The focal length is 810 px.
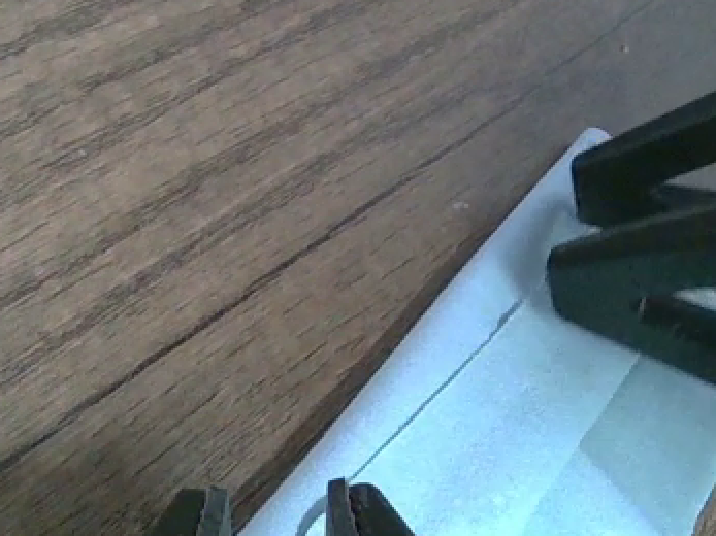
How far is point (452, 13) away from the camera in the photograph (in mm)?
192

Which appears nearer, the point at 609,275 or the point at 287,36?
the point at 609,275

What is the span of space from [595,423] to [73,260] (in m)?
0.104

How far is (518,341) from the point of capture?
0.162 meters

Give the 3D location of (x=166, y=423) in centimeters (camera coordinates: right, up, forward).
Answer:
(-3.0, -2.4, 12.4)

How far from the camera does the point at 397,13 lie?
0.183 m

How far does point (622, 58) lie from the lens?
0.217m

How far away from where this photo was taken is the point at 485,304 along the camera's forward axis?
0.532 feet

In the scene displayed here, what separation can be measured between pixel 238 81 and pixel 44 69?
0.037 m

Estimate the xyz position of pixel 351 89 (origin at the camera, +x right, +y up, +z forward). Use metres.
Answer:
(-0.001, 0.037, 0.168)

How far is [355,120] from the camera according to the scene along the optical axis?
165 mm

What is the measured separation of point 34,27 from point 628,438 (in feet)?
0.449

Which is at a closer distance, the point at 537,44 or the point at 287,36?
the point at 287,36

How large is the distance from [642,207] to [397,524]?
0.365ft

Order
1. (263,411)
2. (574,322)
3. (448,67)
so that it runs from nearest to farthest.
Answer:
(263,411), (574,322), (448,67)

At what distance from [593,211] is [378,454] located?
73mm

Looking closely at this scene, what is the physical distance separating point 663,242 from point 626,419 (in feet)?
0.157

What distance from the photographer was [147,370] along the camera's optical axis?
4.93 inches

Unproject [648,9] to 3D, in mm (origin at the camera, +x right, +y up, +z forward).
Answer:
(81, 73, 233)

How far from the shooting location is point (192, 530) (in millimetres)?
78

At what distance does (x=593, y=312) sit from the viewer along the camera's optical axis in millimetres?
150

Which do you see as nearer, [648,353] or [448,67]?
[648,353]

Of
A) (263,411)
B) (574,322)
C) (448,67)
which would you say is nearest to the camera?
(263,411)
